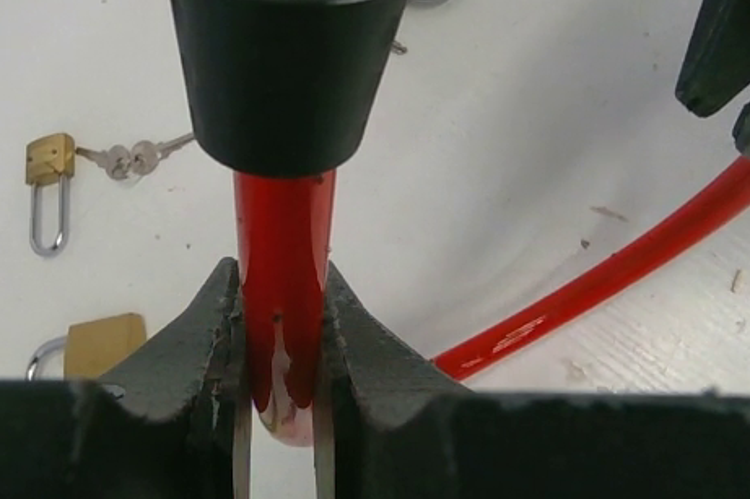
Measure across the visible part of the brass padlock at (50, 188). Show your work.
Actual size: about 7.3 cm
Edge pixels: (50, 135), (50, 256)
Size in pixels = 256 - 135 = 121 px
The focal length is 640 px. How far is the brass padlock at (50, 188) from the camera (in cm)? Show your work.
Depth = focal length * actual size / size in pixels = 640 * 7.3 / 121 = 38.6 cm
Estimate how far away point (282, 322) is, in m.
0.10
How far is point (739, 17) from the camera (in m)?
0.13
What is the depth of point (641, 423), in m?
0.03
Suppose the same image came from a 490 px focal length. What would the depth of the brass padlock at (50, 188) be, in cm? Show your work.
Depth = focal length * actual size / size in pixels = 490 * 7.3 / 121 = 29.6 cm
